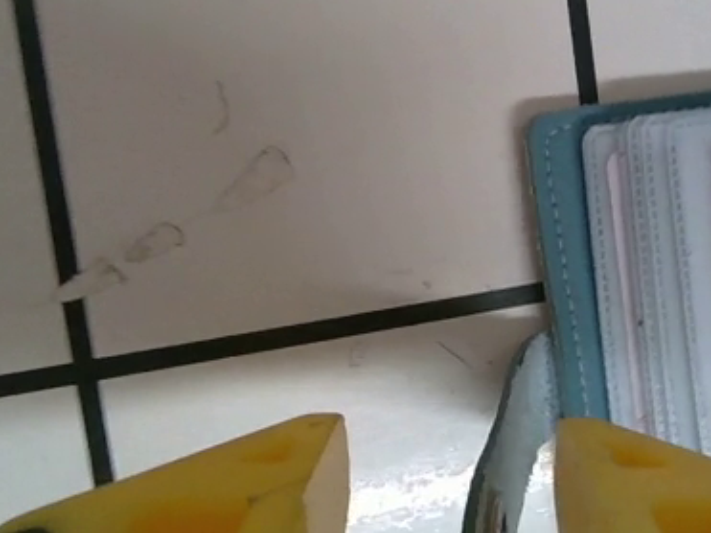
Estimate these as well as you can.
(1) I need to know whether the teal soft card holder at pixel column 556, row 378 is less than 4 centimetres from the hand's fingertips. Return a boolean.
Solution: False
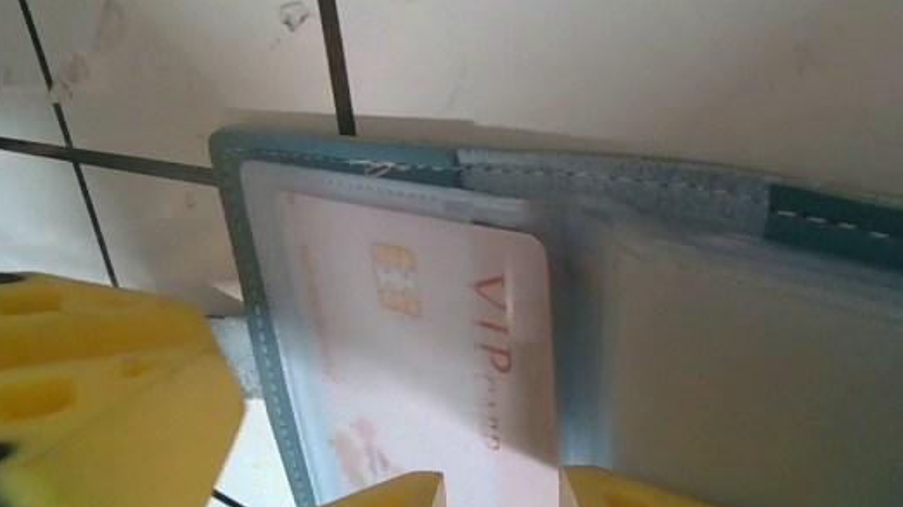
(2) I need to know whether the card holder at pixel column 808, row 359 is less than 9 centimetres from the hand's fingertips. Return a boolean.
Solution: True
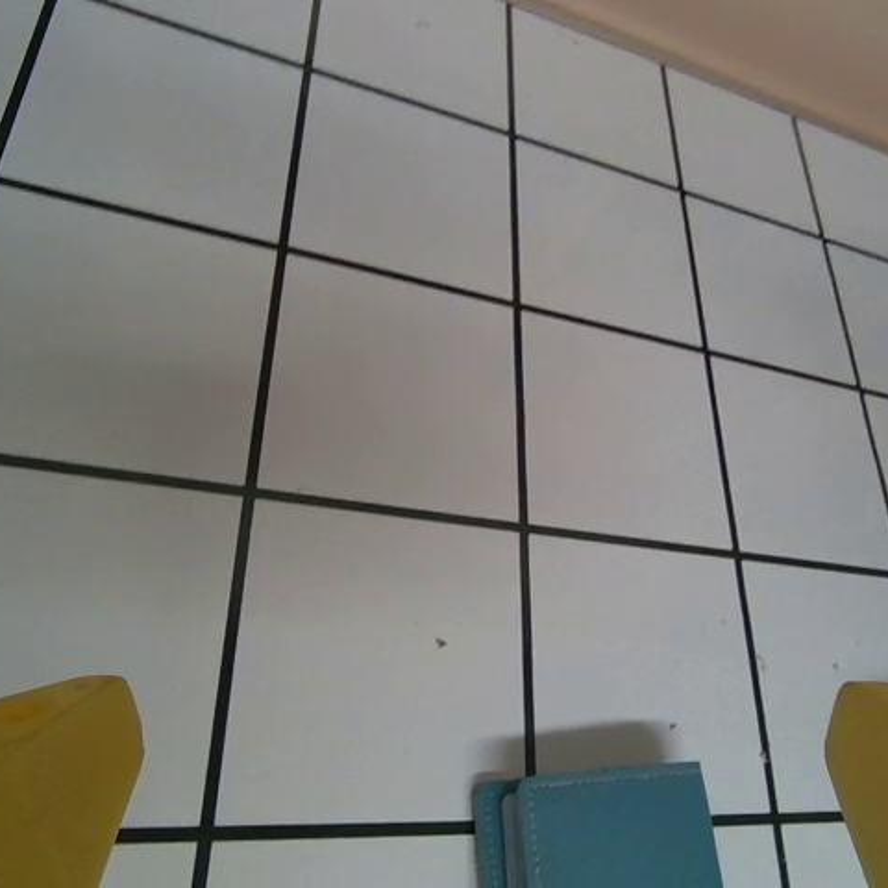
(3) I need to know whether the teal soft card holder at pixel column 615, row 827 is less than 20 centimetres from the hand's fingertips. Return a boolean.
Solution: True
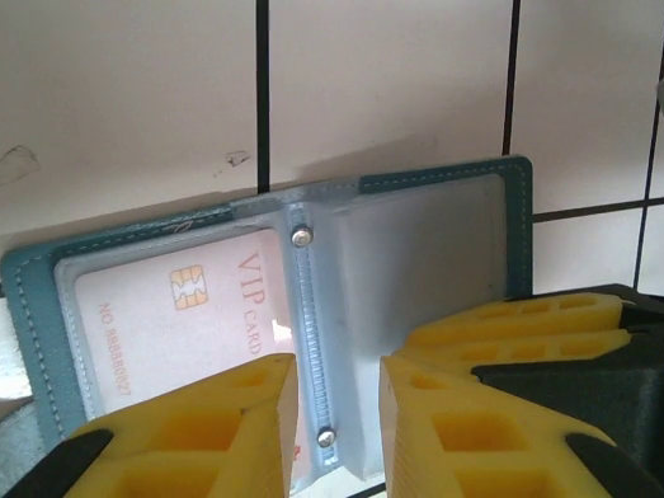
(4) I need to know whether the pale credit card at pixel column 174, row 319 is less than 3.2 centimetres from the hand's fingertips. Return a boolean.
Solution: False
